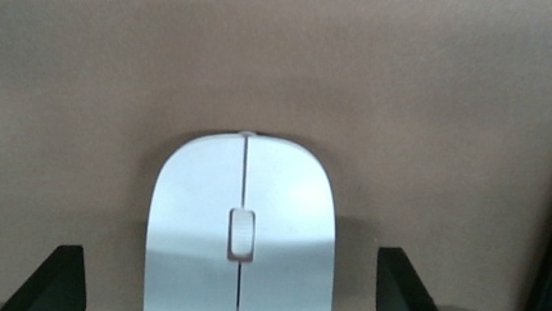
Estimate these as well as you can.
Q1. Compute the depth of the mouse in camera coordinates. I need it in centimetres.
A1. 14.2 cm.

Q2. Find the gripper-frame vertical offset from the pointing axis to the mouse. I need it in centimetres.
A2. Up by 1.4 cm.

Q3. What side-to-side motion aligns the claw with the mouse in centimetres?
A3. Right by 0.4 cm.

